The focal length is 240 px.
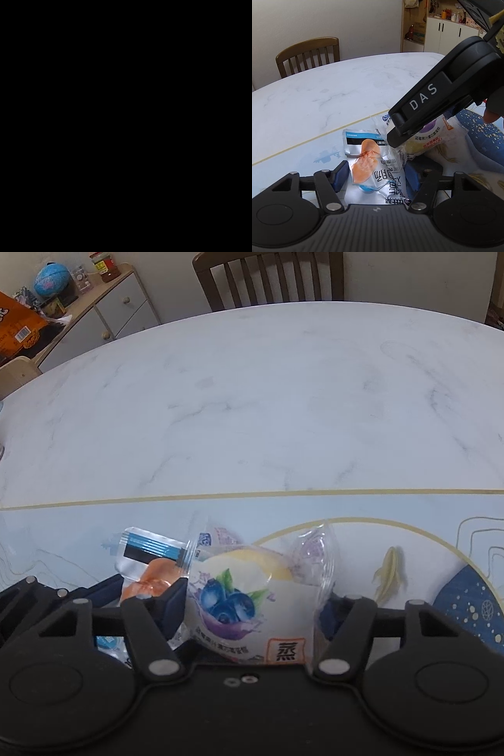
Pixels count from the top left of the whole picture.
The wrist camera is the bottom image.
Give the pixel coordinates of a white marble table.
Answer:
(295, 399)

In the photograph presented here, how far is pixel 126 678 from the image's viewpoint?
4.4cm

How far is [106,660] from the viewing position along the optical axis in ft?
0.16

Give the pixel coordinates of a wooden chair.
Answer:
(267,275)

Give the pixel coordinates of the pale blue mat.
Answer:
(450,546)

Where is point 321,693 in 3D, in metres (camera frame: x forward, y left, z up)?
(0.044, -0.017, -0.045)

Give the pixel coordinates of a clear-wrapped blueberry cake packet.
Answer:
(245, 596)

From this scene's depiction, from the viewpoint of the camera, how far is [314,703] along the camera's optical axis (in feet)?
0.13

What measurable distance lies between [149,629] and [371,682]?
0.227 feet

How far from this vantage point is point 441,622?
0.207 feet

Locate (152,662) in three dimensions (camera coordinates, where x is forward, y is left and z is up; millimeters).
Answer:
(53, 27, -43)

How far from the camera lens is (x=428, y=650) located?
4.9 centimetres

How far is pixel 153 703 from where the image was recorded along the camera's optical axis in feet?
0.13

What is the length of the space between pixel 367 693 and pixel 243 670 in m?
0.03

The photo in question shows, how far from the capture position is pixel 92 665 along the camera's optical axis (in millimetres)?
45

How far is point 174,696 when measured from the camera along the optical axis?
0.04m

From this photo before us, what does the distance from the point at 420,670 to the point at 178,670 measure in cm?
6.5

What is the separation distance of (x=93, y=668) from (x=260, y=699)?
0.147ft
